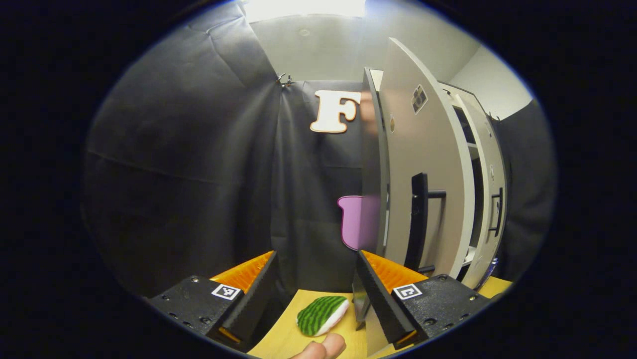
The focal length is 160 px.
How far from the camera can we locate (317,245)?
68.4 centimetres

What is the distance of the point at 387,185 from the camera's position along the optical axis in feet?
1.186

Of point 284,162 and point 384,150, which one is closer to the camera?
point 384,150

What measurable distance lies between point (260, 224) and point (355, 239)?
0.417 meters

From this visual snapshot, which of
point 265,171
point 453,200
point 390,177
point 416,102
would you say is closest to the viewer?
point 453,200

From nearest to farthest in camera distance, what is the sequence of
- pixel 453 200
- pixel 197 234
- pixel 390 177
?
pixel 453 200
pixel 197 234
pixel 390 177

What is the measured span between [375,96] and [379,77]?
0.407 feet

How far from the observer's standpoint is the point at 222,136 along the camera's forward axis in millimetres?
354

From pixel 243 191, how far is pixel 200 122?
0.888 feet

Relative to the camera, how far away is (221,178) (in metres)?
0.357

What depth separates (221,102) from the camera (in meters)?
0.322

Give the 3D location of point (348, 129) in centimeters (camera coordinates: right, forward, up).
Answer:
(14.8, 71.4, 28.2)

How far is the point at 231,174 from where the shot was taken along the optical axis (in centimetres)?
39.8

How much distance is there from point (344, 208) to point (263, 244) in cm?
38.0

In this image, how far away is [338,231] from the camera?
2.255ft

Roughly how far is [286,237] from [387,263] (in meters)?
0.609

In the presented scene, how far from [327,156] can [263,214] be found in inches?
15.87

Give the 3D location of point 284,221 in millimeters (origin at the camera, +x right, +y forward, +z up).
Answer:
(-145, 663, -198)

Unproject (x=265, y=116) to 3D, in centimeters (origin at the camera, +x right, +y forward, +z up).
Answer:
(-22.5, 61.5, 32.2)

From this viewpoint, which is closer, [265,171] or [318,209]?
[265,171]

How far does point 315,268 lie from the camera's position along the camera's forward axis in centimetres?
67.0

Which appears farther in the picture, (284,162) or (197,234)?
(284,162)

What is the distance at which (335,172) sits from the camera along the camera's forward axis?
28.11 inches
